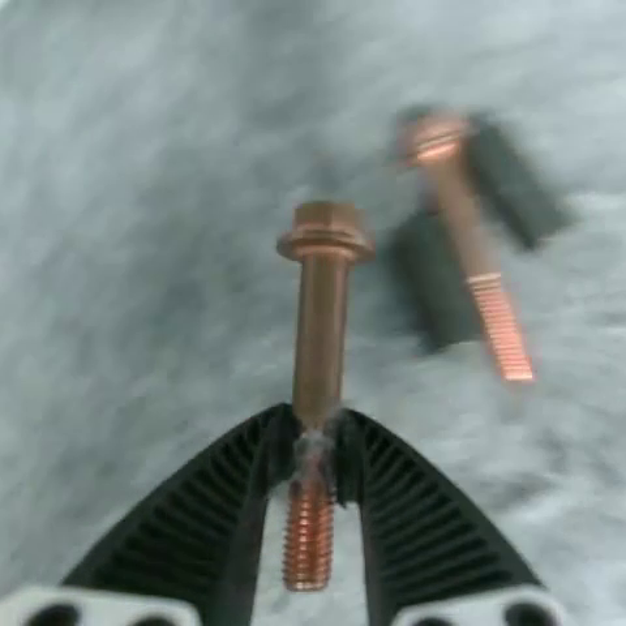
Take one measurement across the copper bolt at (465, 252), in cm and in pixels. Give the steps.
Actual size: about 7.0 cm
Edge pixels: (429, 114), (492, 351)
Apparent size = sqrt((492 - 429)^2 + (351 - 114)^2) = 245 px
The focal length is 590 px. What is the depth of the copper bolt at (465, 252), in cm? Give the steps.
Depth = focal length * actual size / apparent size = 590 * 7.0 / 245 = 16.9 cm
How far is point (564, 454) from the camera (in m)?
0.16
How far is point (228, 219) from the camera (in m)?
0.16
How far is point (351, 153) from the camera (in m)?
0.16
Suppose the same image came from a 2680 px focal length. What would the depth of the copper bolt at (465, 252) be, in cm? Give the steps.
Depth = focal length * actual size / apparent size = 2680 * 7.0 / 245 = 76.6 cm
